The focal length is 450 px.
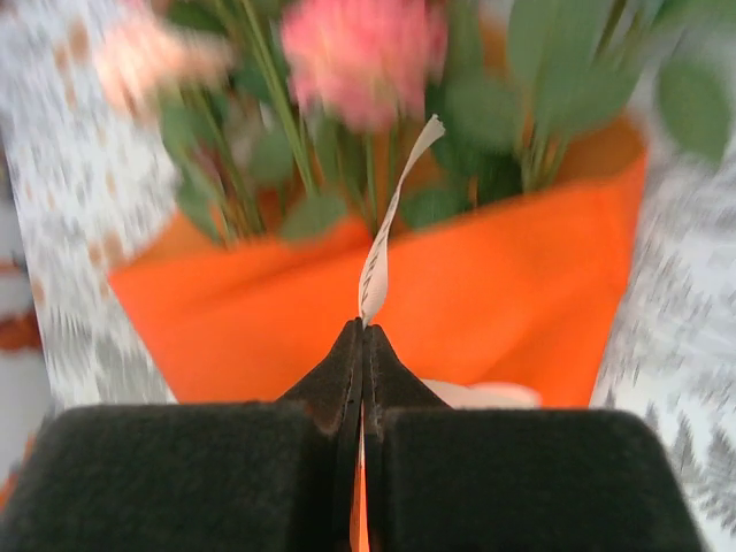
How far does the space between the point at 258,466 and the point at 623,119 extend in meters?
0.215

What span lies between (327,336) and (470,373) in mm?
82

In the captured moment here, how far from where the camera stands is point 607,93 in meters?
0.169

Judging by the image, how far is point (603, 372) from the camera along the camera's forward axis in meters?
0.226

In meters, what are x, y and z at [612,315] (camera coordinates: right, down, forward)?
(0.112, 0.019, 0.208)

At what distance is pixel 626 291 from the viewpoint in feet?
0.703

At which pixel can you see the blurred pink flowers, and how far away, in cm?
[363, 52], 18.6 cm

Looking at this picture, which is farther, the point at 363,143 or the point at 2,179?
the point at 2,179

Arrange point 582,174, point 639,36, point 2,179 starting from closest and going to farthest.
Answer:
1. point 639,36
2. point 582,174
3. point 2,179

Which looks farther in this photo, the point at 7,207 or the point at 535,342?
the point at 7,207

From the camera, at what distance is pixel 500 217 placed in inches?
7.93

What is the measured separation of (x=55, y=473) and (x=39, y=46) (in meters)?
0.612

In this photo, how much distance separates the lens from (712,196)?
190mm

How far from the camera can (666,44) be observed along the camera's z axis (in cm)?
16.0

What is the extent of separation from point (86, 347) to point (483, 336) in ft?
1.671

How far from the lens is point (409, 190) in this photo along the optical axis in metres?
0.211

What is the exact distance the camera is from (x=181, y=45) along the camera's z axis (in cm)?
24.3

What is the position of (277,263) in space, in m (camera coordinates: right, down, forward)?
(-0.054, -0.006, 0.265)
